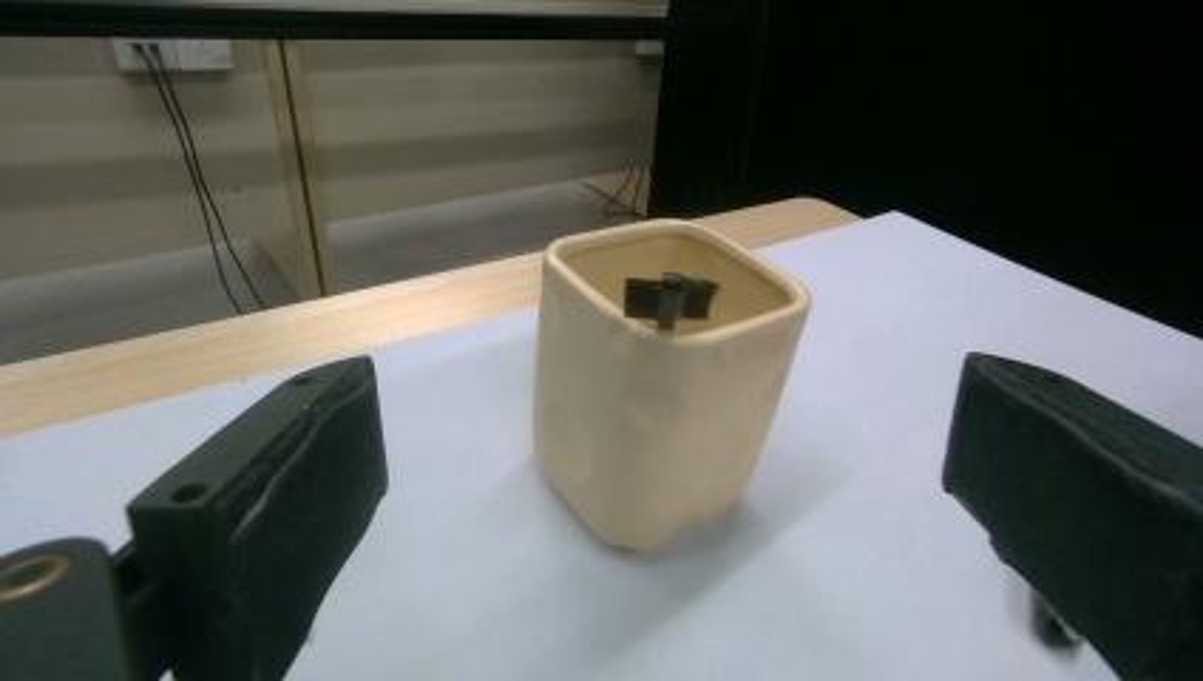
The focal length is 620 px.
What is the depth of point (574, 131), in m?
1.69
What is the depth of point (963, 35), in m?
0.98
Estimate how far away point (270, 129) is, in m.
1.21
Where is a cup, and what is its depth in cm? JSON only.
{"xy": [668, 375], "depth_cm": 19.4}
